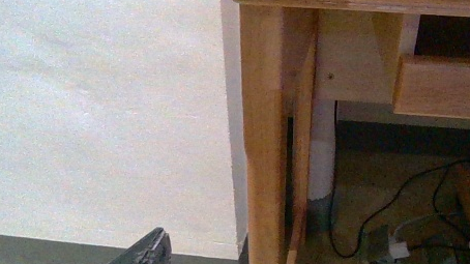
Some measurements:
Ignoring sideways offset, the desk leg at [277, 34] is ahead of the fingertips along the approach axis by 265 millimetres.
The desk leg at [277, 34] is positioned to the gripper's left.
